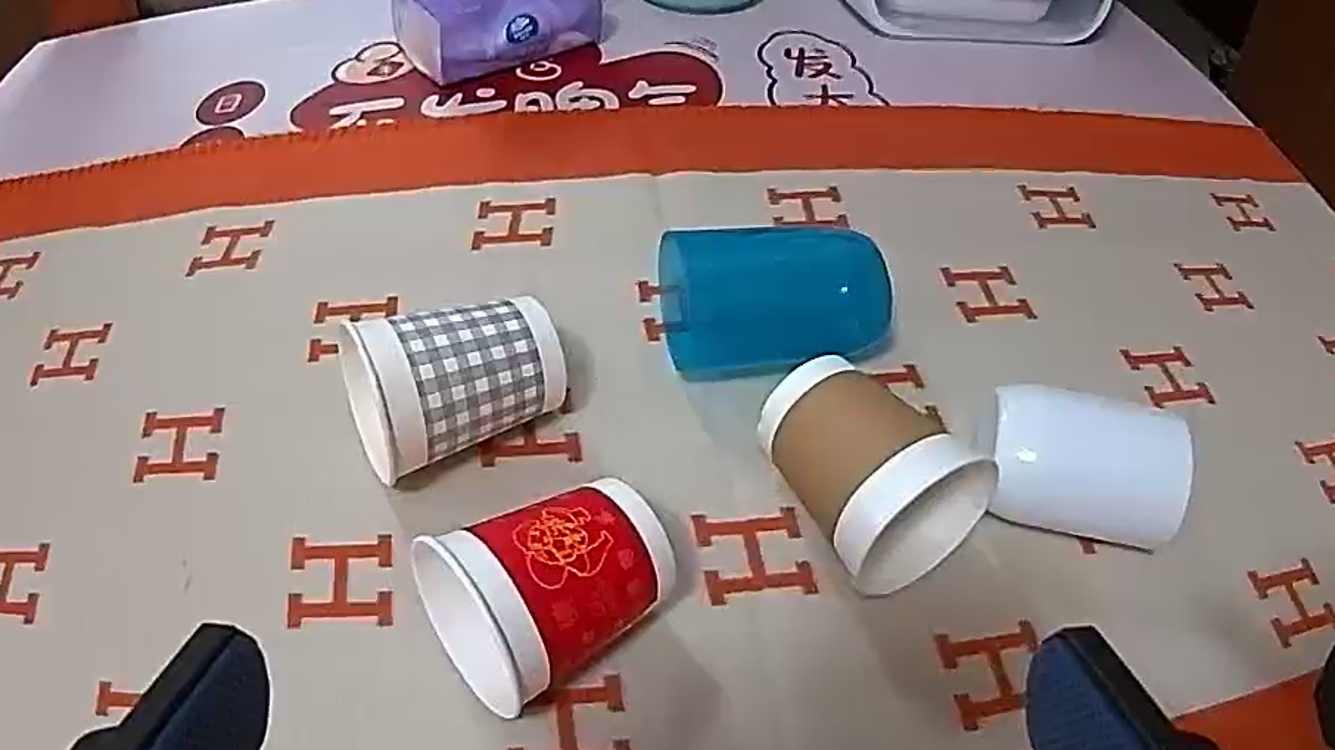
Q1. Estimate the red paper cup at pixel (x=522, y=593)'s real width, not how big it looks in the image. Give it in cm. Round it.
A1. approx. 6 cm

Q2. From the camera, how far is the brown paper cup at pixel (x=899, y=494)? Give it in cm. Round it.
A2. approx. 32 cm

Q3. Depth comparison between the white cup at pixel (x=1086, y=467) and the purple tissue pack: which is farther?
A3. the purple tissue pack

Q4. What would you say the width of the brown paper cup at pixel (x=899, y=494) is? Give it in cm. Round it.
A4. approx. 6 cm

